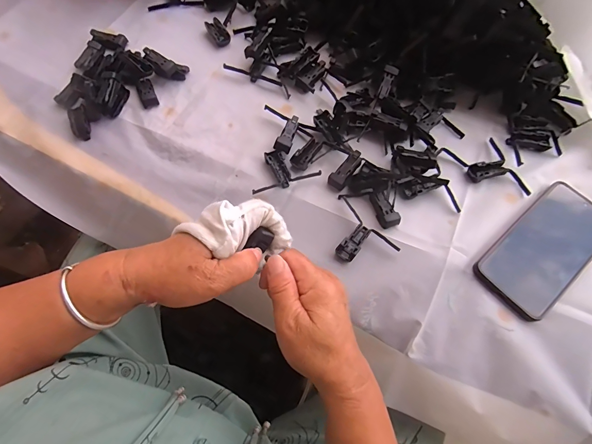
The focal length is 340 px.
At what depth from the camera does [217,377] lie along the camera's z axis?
0.470 meters

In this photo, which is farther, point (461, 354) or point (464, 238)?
point (464, 238)

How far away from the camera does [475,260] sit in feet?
1.249

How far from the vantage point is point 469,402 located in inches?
13.04

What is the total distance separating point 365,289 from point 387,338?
0.052 metres

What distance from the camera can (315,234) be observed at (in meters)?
0.384

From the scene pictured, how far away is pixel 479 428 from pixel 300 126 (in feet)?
1.211

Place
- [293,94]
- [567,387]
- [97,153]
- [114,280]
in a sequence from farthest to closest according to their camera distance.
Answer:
[293,94], [97,153], [567,387], [114,280]

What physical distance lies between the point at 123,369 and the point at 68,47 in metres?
0.428

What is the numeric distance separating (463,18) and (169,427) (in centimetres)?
51.1

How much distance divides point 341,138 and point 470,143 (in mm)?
167

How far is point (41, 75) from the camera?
42.6cm

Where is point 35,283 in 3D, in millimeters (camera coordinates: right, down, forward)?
(-205, 48, 249)

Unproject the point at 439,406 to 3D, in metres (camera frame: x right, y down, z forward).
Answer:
(0.137, 0.178, 0.336)

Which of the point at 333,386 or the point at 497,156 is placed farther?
the point at 497,156

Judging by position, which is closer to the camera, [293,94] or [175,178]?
[175,178]

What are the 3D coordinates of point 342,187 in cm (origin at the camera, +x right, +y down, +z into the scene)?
(5.4, -4.1, 40.5)

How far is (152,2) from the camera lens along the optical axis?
0.499 m

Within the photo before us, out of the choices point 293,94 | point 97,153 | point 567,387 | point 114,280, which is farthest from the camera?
point 293,94

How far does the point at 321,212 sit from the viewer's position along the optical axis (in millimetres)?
395

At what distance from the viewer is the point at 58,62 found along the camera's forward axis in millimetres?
428

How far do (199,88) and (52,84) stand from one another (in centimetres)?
19.2

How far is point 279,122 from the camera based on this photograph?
42.4 centimetres
